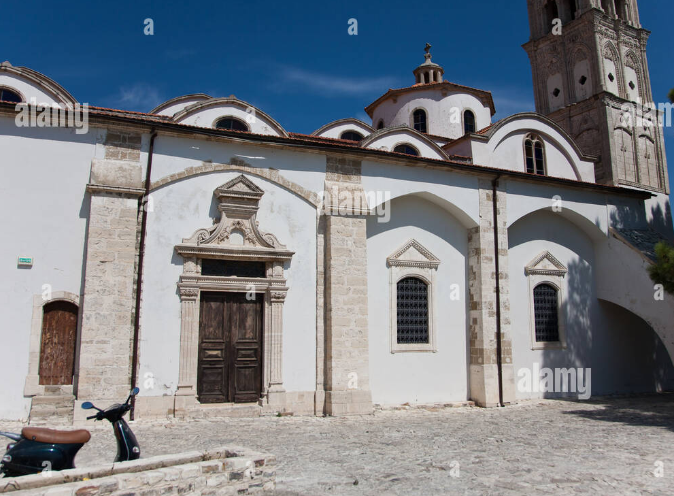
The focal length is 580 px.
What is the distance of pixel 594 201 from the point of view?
15532mm

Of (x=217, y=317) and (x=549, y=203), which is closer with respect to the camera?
(x=217, y=317)

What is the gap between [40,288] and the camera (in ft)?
33.0

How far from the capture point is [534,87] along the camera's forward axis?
2469 centimetres

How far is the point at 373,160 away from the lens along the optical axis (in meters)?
12.7

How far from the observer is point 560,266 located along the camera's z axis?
49.6 ft

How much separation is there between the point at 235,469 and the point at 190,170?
23.4 feet

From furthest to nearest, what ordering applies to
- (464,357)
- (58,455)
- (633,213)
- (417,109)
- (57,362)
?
(417,109)
(633,213)
(464,357)
(57,362)
(58,455)

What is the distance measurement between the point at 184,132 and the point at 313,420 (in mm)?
5918

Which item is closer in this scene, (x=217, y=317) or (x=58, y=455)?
(x=58, y=455)

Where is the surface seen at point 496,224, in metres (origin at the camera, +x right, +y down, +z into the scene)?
(3.84, -0.56, 13.88)

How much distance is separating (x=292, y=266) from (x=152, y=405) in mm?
3611

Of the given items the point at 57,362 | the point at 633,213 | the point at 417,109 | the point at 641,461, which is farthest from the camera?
the point at 417,109

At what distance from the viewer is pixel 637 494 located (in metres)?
5.55

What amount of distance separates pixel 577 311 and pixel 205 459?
12.3m

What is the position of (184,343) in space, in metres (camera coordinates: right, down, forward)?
(-2.75, 1.73, 10.65)

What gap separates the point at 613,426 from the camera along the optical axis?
33.4 feet

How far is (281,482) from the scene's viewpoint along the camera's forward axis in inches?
237

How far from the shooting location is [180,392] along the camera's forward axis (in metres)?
10.4

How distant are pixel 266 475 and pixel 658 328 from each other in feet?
39.1

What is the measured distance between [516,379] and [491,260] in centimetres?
297

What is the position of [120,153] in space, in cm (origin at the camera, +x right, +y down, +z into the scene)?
(-397, -174, 1080)

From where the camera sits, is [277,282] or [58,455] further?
[277,282]
